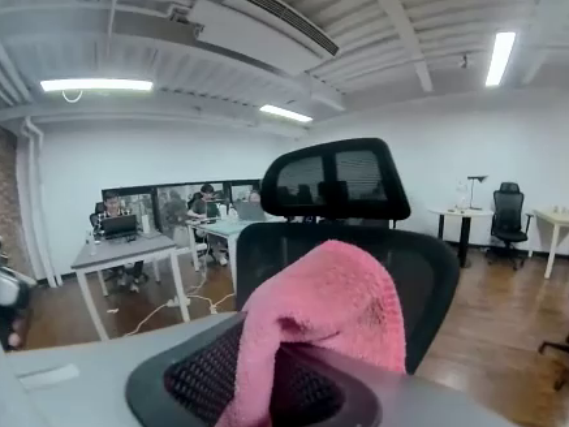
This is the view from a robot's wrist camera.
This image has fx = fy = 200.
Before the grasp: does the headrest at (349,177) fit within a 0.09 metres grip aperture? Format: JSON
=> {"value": false}
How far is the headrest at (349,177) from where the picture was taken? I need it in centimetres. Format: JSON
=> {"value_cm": 38.1}
